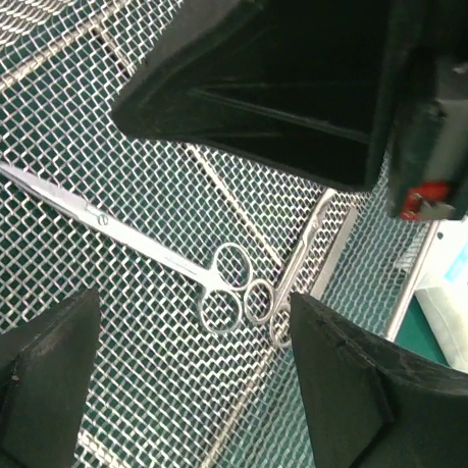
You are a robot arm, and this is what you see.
<question>fingers to the scissors @ [66, 201] how far
A. 5.2 centimetres B. 9.1 centimetres</question>
<answer>B</answer>
